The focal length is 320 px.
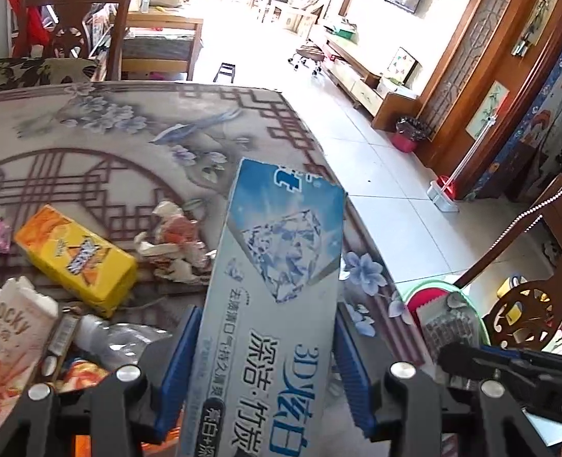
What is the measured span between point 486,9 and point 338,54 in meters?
1.681

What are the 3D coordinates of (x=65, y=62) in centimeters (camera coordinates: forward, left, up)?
(58.2, 53.9, 42.6)

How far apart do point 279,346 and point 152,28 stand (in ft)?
7.281

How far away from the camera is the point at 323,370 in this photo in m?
0.100

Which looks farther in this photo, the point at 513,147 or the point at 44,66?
the point at 513,147

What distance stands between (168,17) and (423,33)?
217.4 centimetres

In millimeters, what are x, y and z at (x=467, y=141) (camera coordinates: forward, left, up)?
(2034, -1410, 653)

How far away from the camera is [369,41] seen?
117.69 inches

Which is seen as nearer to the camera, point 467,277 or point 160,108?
point 160,108

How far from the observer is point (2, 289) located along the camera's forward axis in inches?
6.75

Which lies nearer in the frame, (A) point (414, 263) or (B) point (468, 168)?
(A) point (414, 263)

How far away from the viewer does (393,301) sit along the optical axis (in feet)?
1.243

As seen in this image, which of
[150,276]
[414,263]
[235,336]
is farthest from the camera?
[414,263]

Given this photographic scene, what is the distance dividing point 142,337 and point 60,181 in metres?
0.266

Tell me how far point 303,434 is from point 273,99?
661mm

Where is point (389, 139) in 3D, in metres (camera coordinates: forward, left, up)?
(2.501, -0.920, 0.754)

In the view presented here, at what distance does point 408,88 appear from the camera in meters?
2.561

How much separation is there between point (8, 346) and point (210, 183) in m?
0.321

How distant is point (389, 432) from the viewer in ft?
0.211

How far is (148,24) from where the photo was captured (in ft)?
5.195

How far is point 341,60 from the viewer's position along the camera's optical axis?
9.531 ft

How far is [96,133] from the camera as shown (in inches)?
16.63

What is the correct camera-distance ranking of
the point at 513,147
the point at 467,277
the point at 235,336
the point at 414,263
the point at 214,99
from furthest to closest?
1. the point at 513,147
2. the point at 414,263
3. the point at 467,277
4. the point at 214,99
5. the point at 235,336
